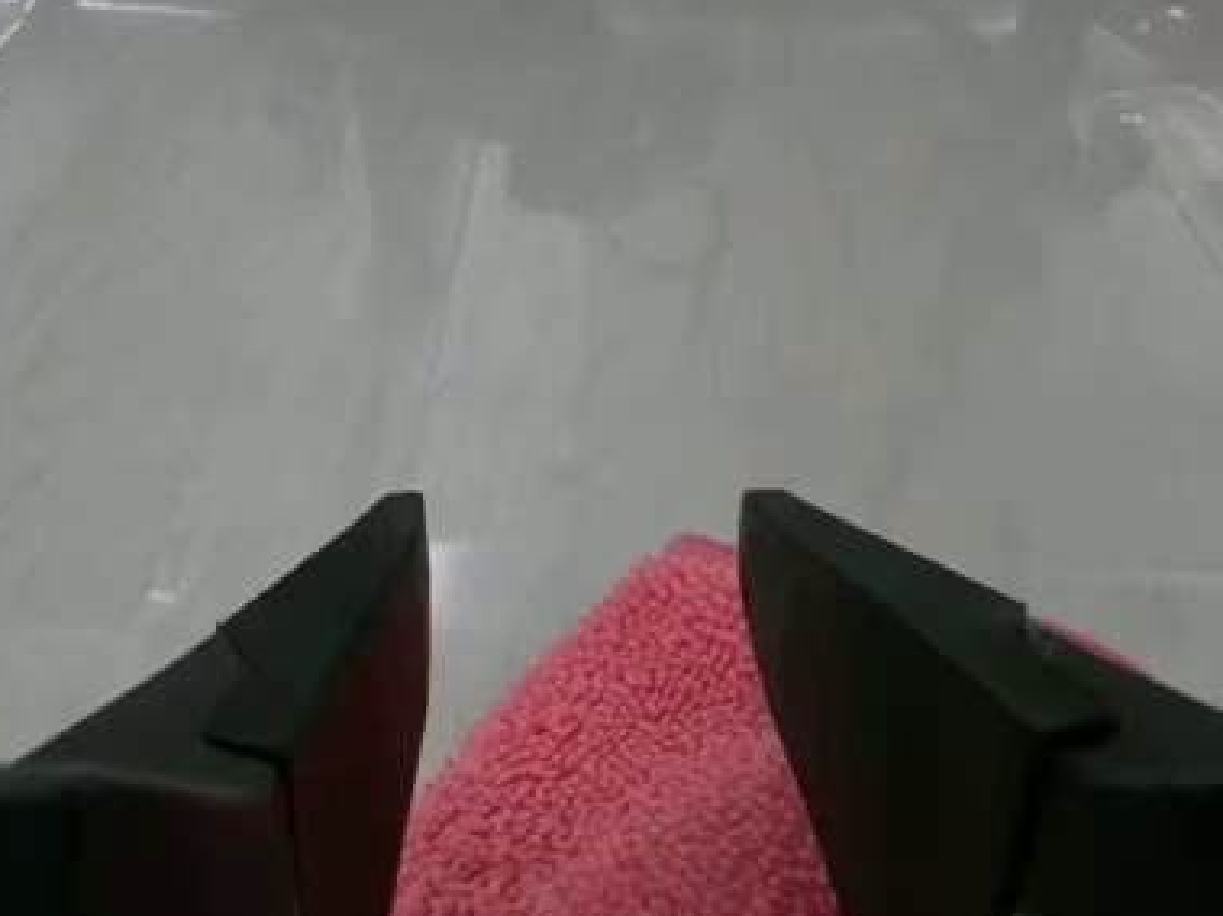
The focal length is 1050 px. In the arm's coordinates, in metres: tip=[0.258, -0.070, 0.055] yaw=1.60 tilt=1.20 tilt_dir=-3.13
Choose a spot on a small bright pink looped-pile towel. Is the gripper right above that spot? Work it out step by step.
Small bright pink looped-pile towel: pixel (608, 824)
Going straight down, the gripper lands at: (539, 820)
Gap right in the image ≈ 0.010 m
Gap up in the image ≈ -0.001 m
Image right, in the arm's axes = (cos(yaw), sin(yaw)) = (cos(1.60), sin(1.60)) = (-0.029, 1.000)
Image up, in the arm's axes = (-sin(yaw), cos(yaw)) = (-1.000, -0.029)
Move = gap right · image right + gap up · image up = 0.010 · (-0.029, 1.000) + (-0.001) · (-1.000, -0.029) = (0.001, 0.010) m
Goal = tip + move = (0.258, -0.070) + (0.001, 0.010) = (0.259, -0.060) m
Distance to move = √(0.001² + 0.010²) = 0.010 m
Lined up (within 0.02 m)? 0.010 < 0.02, so yes
